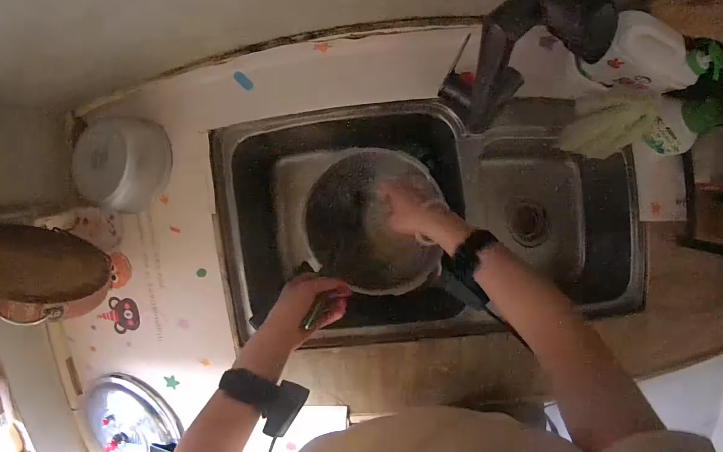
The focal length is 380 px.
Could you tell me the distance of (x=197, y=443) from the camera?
0.318m

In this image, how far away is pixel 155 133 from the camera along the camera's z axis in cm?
52.9

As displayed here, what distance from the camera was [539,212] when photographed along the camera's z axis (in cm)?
76.1

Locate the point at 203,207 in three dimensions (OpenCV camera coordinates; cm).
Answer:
(-24.5, -3.4, 55.5)

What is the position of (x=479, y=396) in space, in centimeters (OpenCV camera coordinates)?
(19.2, 25.6, 52.6)

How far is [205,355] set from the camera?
22.32 inches

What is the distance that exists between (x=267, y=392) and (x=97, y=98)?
0.562 metres

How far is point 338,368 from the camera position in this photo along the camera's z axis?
54.2cm

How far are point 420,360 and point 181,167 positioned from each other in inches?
18.78

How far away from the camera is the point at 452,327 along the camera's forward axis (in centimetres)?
53.9

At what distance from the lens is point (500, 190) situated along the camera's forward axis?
773 mm

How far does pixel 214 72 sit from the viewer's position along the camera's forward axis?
1.748 feet

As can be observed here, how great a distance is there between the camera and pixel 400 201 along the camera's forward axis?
525 millimetres

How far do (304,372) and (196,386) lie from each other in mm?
203

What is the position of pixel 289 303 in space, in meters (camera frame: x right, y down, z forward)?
(-0.090, 0.097, 0.460)
